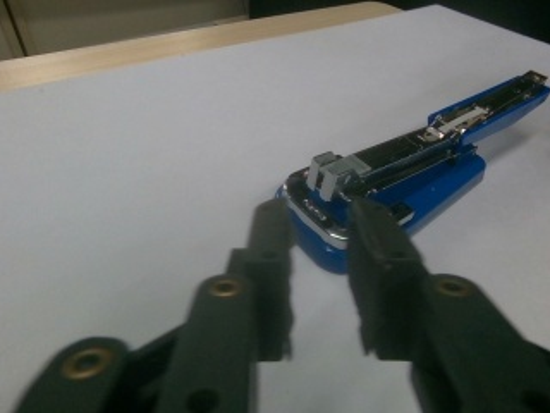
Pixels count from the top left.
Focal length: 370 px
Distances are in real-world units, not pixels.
The estimated distance from the point at (x=344, y=320) to the point at (x=18, y=141) is 197 mm.
In the real scene, the point at (x=112, y=326) and the point at (x=95, y=31) are separated by 1516 mm, point to point.
The vector from the point at (x=437, y=76) to the point at (x=475, y=102) has a length of 118 mm.
In the depth comparison of the point at (x=363, y=181) and the point at (x=112, y=326), the closer one is the point at (x=112, y=326).
Of the point at (x=95, y=31) and the point at (x=475, y=102), the one farther from the camera is the point at (x=95, y=31).
The nearer to the camera, of the point at (x=18, y=141) and the point at (x=437, y=76), is the point at (x=18, y=141).
From the lens, the point at (x=344, y=320) is about 149 mm away.
